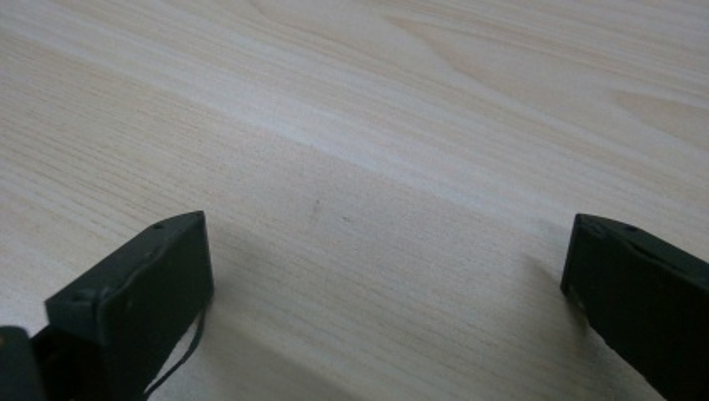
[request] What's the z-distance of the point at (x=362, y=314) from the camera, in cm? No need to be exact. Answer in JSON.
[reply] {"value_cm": 9}
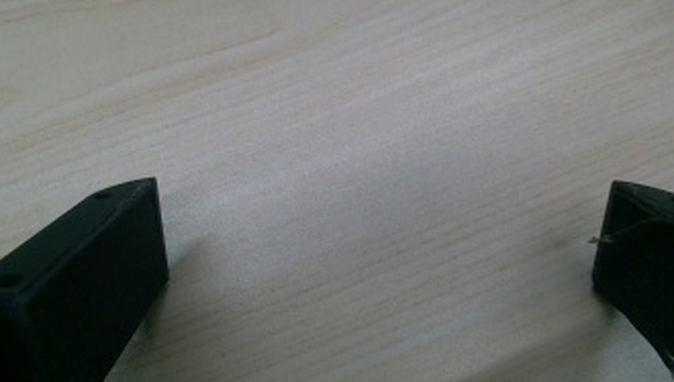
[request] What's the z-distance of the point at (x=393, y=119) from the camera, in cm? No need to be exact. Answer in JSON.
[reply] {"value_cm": 11}
